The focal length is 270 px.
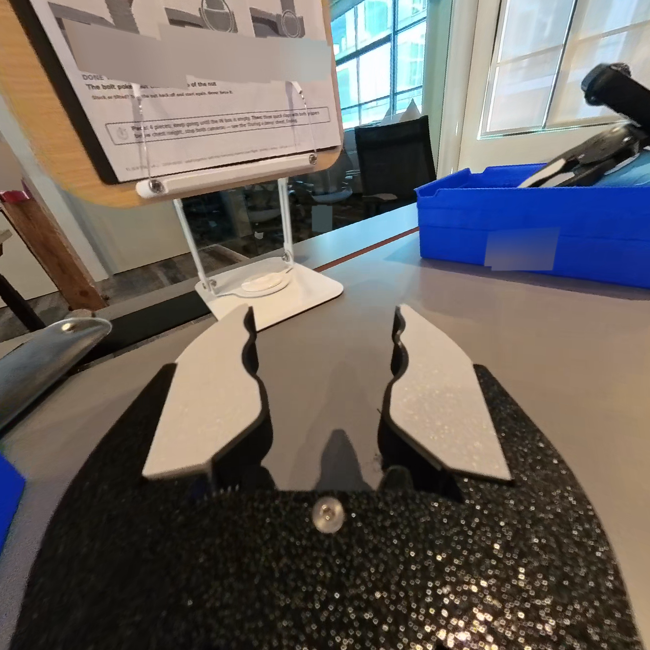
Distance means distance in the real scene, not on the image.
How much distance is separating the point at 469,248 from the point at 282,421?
34.6cm

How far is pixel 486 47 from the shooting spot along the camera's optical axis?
3133 millimetres

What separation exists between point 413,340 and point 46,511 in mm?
248

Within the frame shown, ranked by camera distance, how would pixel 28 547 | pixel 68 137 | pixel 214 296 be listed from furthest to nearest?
pixel 214 296 → pixel 68 137 → pixel 28 547

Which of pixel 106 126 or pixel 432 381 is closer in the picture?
pixel 432 381

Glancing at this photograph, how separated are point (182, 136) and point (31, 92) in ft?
0.35

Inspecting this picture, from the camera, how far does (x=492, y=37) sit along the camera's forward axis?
3055mm

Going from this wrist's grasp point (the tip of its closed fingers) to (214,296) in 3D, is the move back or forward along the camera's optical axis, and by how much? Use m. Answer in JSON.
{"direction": "forward", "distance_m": 0.260}

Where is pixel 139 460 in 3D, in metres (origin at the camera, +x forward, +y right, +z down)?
(0.062, -0.042, 0.031)

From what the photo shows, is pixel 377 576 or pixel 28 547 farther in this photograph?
pixel 28 547

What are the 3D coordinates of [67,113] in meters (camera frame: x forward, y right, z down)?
(0.232, -0.219, -0.180)

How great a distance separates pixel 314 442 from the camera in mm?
190

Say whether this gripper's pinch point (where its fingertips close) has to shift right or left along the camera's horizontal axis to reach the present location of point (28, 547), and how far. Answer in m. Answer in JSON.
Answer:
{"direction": "left", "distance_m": 0.170}

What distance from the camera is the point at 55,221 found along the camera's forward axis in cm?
179.3

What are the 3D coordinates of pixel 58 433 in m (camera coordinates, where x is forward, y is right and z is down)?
(0.225, -0.220, 0.090)

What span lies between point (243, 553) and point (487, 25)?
15.972 feet

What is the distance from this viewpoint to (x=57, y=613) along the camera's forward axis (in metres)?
0.04

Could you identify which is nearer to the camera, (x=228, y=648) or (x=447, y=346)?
(x=228, y=648)

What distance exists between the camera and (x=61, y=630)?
0.131 feet

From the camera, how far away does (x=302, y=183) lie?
11.336 feet

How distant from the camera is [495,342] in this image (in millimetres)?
252

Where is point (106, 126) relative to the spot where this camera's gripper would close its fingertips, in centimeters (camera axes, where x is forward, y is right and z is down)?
(10.3, -19.8, -17.1)

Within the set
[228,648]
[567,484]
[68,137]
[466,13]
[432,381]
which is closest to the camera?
[228,648]

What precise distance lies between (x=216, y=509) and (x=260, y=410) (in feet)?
0.09

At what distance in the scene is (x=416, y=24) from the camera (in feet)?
11.62

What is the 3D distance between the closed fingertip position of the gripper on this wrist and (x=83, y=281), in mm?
2456

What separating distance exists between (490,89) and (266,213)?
3.16 meters
